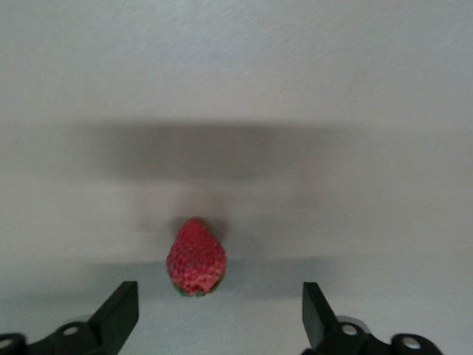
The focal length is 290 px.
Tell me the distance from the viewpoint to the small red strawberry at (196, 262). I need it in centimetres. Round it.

Around 13 cm

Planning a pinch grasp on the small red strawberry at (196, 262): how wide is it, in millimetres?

Around 28 mm

